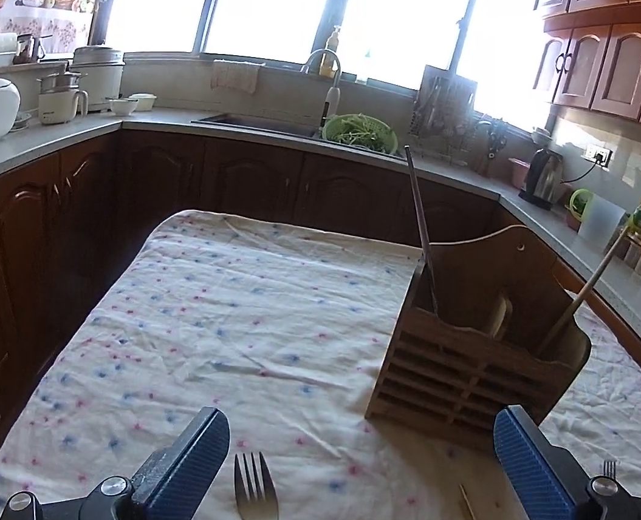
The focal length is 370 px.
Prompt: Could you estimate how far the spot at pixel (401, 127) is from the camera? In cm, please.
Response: 166.2 centimeters

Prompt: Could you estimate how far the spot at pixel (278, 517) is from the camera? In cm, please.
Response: 20.2 centimeters

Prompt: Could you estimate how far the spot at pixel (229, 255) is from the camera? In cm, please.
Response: 51.1 centimeters

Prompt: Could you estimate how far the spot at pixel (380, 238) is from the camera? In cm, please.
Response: 135.4 centimeters

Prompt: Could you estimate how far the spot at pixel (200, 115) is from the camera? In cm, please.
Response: 146.5 centimeters

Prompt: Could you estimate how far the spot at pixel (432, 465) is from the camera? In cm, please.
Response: 26.1 centimeters

